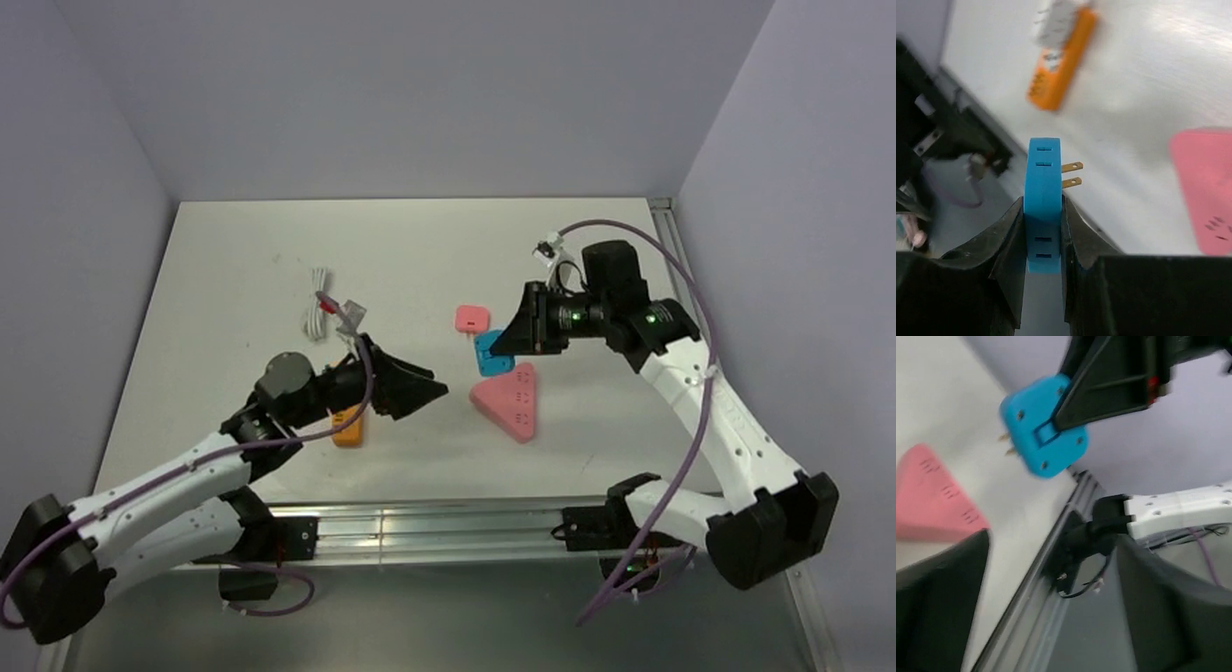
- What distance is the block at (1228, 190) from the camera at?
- 26.8 centimetres
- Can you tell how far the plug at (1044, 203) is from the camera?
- 11.6 centimetres
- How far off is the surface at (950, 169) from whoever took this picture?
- 75.3 centimetres
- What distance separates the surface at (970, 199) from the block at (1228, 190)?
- 58.1 centimetres
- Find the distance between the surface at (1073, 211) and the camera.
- 11.7 centimetres
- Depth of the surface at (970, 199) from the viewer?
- 69.0 centimetres
